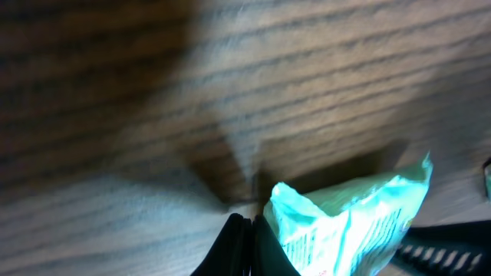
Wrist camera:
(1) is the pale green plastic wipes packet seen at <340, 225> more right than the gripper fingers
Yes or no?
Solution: yes
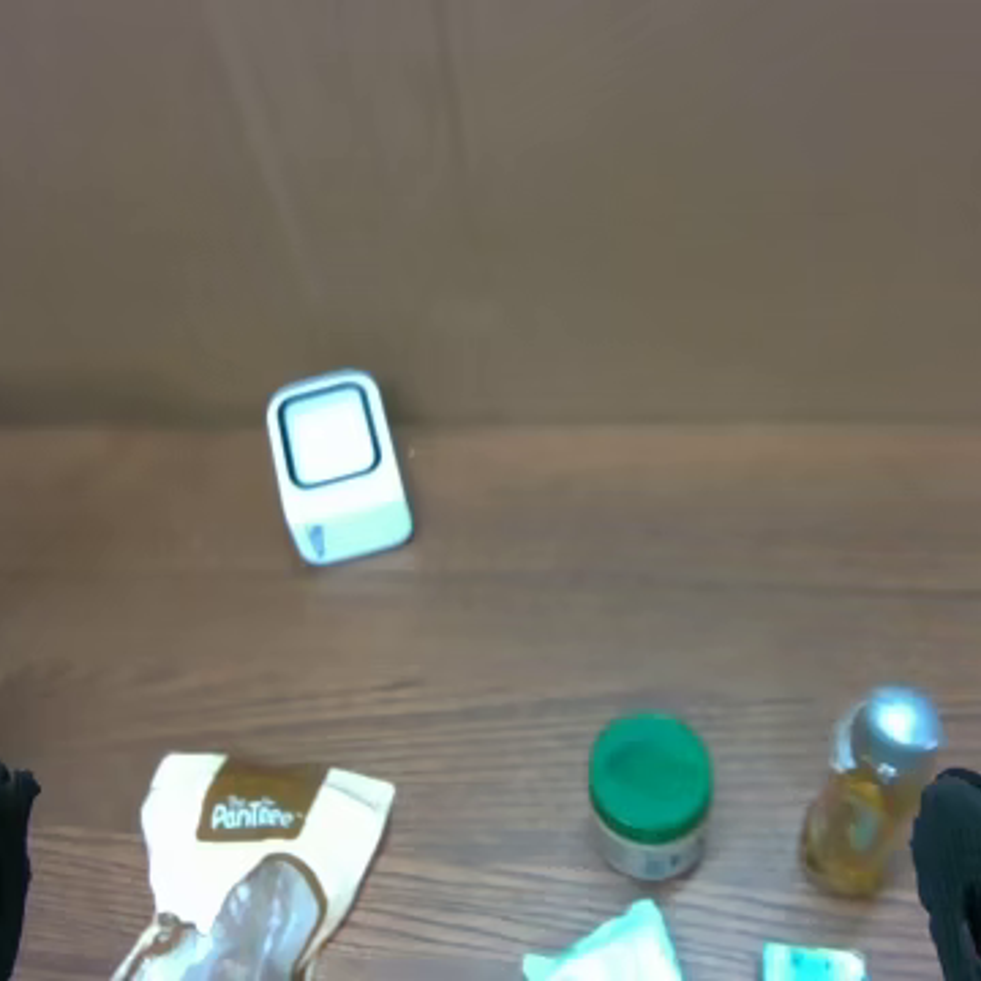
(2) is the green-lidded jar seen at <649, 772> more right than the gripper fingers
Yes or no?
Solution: yes
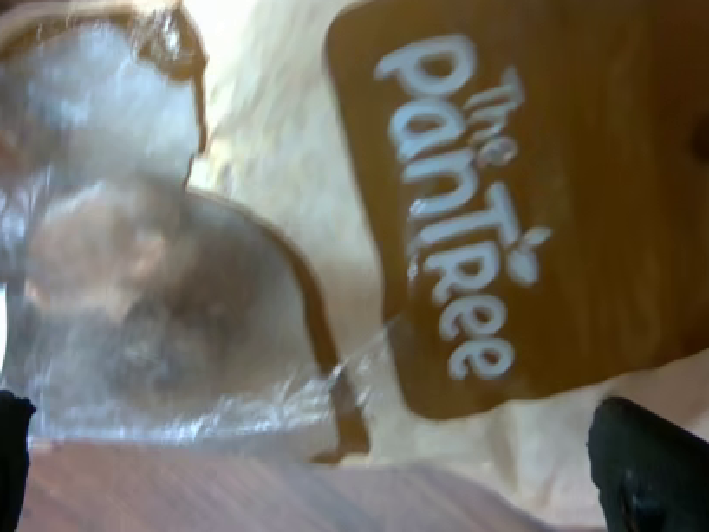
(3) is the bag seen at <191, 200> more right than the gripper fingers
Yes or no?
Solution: no
